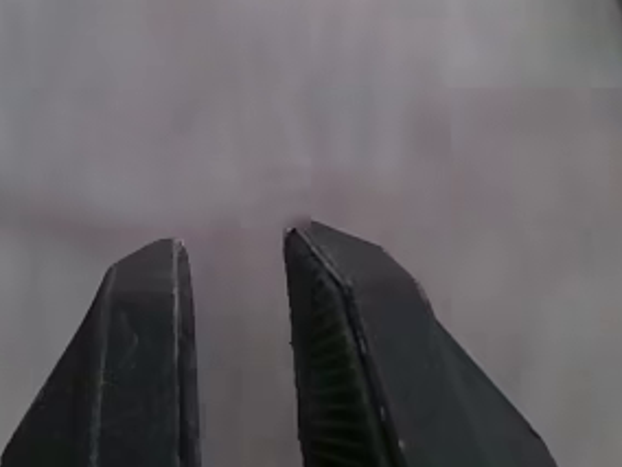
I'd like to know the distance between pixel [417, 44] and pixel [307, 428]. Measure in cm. 7.2 cm or so.
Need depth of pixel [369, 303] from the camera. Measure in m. Depth: 0.077 m.
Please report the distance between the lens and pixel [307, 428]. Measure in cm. Somewhere near 8.5 cm.
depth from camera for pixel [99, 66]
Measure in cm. It's 13.3 cm away.
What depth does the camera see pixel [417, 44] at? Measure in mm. It's roughly 136 mm from the lens.
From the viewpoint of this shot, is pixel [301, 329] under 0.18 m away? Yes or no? Yes.
